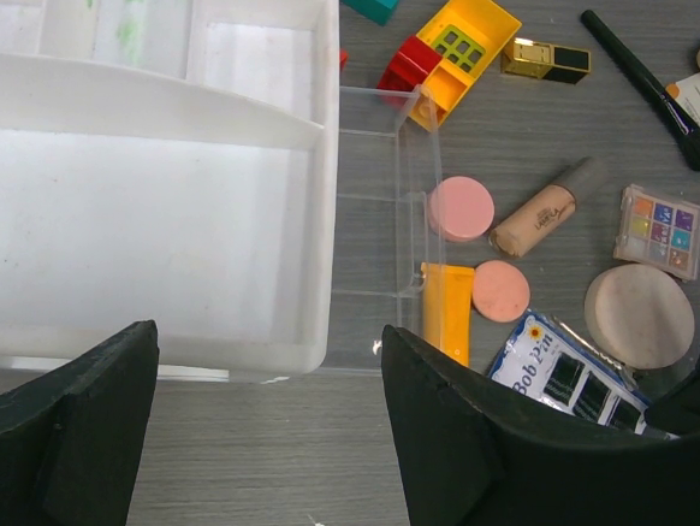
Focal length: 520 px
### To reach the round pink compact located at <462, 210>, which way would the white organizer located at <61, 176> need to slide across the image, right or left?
right

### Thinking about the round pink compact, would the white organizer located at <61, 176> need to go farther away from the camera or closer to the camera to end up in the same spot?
farther

